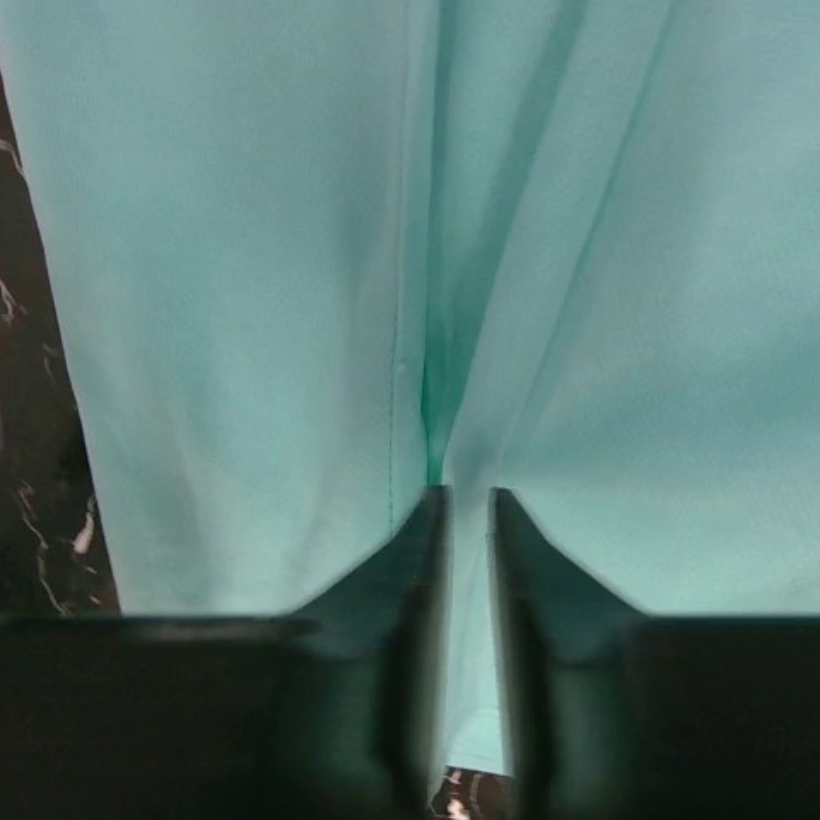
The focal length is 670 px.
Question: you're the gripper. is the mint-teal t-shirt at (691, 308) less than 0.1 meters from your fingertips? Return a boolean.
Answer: True

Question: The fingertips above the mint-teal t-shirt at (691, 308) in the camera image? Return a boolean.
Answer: False

